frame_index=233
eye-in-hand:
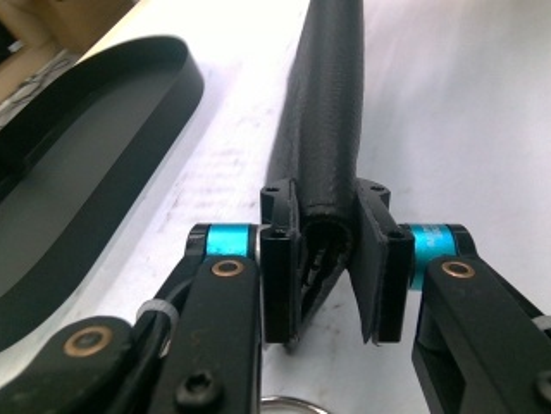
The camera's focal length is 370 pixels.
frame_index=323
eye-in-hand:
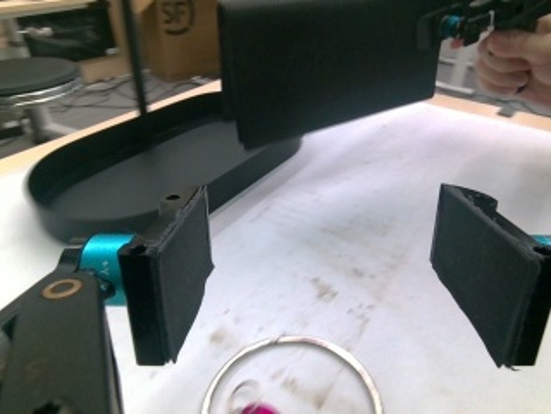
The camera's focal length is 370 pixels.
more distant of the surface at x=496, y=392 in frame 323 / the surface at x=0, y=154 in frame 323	The surface at x=0, y=154 in frame 323
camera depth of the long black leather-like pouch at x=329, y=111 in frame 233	0.12 meters
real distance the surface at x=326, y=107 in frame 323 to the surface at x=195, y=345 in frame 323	0.19 meters
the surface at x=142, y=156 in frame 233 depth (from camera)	0.26 meters
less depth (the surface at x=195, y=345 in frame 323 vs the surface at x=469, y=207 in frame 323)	The surface at x=469, y=207 in frame 323
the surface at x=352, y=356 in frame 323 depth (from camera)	0.21 meters
